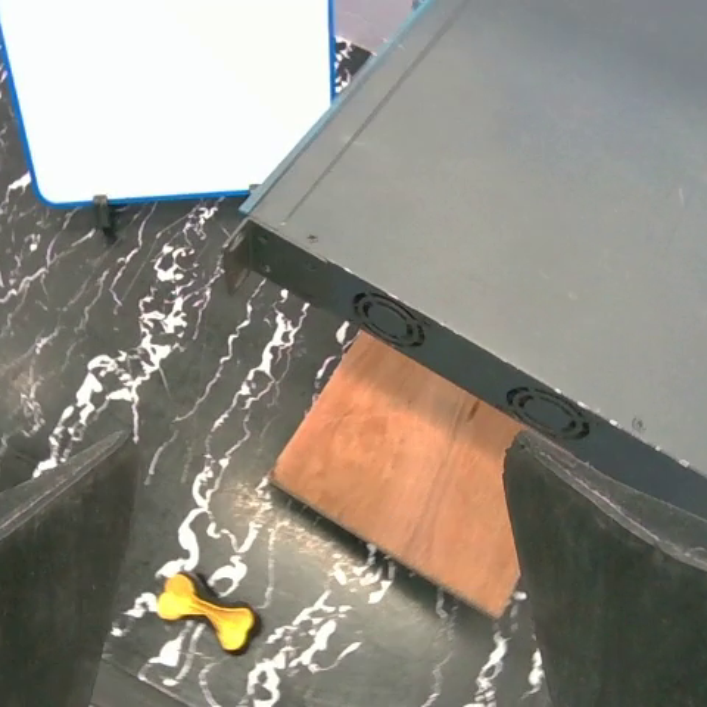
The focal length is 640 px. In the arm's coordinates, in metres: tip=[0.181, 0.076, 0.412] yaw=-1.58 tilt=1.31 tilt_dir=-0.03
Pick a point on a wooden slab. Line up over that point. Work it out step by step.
Wooden slab: at (392, 455)
Going straight down, the gripper lands at: (279, 594)
Offset right in the picture ~ 0.095 m
Offset up in the picture ~ 0.112 m
Picture right, in the arm's axes = (cos(yaw), sin(yaw)) = (cos(-1.58), sin(-1.58)) = (-0.009, -1.000)
Picture up, in the arm's axes = (-sin(yaw), cos(yaw)) = (1.000, -0.009)
Move = offset right * picture right + offset up * picture up = 0.095 * (-0.009, -1.000) + 0.112 * (1.000, -0.009) = (0.111, -0.096) m
Target = tip + move = (0.181, 0.076) + (0.111, -0.096) = (0.292, -0.020) m
Length of the move = sqrt(0.111**2 + (-0.096)**2) = 0.147 m
Already lined up (within 0.02 m)? 0.147 >= 0.02, so no
